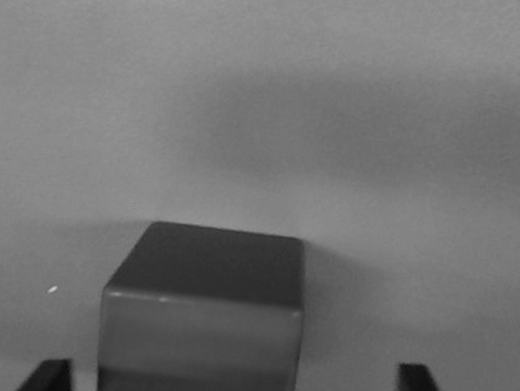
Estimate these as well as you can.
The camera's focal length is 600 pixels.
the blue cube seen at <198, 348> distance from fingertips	3.0 centimetres
